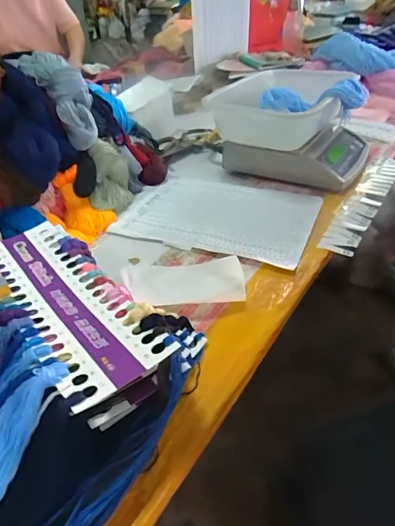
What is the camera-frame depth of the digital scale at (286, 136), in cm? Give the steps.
Edges: (223, 146), (369, 147)
Actual size across the view ≈ 27.4 cm
Apparent size = √((369 − 223)² + (147 − 146)²) = 146 px
Focal length ≈ 380 px
Distance = focal length × actual size ÷ apparent size = 380 × 27.4 ÷ 146 = 71.3 cm
